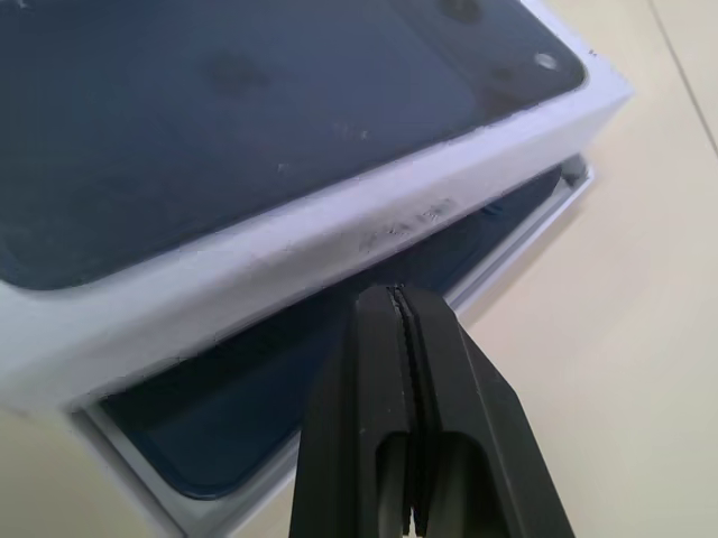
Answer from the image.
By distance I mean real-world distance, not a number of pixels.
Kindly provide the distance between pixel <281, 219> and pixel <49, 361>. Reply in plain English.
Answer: Approximately 4.5 cm.
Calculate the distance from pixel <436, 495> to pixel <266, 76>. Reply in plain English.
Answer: Looks like 9.2 cm.
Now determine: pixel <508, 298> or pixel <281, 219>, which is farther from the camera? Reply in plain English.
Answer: Pixel <508, 298> sits farther back.
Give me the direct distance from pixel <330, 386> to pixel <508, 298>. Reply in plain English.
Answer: 10.9 cm
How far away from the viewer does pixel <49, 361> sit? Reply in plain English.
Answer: Somewhere near 6.9 cm.
